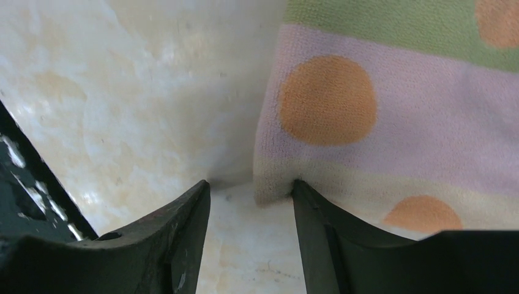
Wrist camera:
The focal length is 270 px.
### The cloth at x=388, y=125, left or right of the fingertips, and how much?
For the cloth at x=388, y=125: 7.0 centimeters to the right.

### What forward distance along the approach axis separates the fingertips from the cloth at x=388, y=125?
I'd say 1.6 centimeters.

